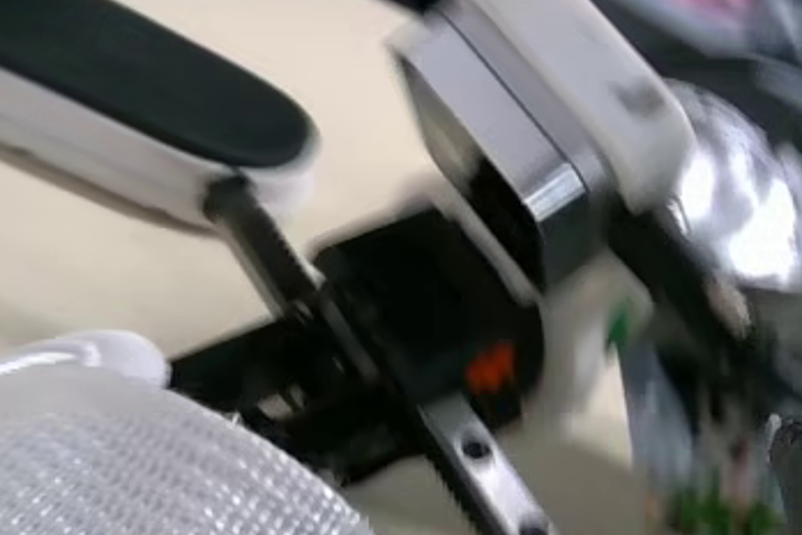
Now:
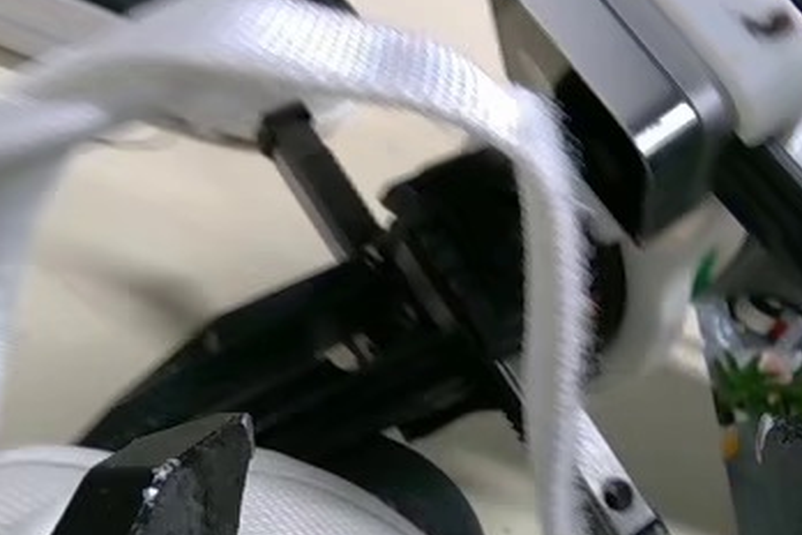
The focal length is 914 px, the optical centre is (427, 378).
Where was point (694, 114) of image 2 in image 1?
[578, 176]
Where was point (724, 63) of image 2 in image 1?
[601, 131]
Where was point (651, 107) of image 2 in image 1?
[537, 169]
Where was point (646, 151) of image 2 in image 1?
[535, 209]
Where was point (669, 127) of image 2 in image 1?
[555, 188]
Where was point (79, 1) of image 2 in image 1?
[51, 92]
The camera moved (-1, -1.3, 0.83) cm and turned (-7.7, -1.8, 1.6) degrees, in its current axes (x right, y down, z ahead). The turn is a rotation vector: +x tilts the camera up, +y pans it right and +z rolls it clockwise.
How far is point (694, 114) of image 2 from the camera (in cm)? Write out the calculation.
Same point in image 1: (578, 176)
Lens distortion: small
Corrected for the turn = (578, 176) rotated by (7.7, 1.8, -1.6) degrees = (607, 36)
Shift in x = 607 - 694 = -87 px
Pixels from centre = 607 - 427 = 180 px
Depth = (focal length · move right - pixels from centre · move ahead) / shift = (914 · (-1) - 180 · 0.83) / (-87) = (-914 - 149.4) / (-87) = -1063.4 / (-87) = 12.2 cm
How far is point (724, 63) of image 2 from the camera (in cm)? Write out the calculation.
Same point in image 1: (601, 131)
Lens distortion: small
Corrected for the turn = (601, 131) rotated by (7.7, 1.8, -1.6) degrees = (631, -14)
Shift in x = 631 - 724 = -93 px
Pixels from centre = 631 - 427 = 204 px
Depth = (focal length · move right - pixels from centre · move ahead) / shift = (914 · (-1) - 204 · 0.83) / (-93) = (-914 - 169.32) / (-93) = -1083.32 / (-93) = 11.6 cm
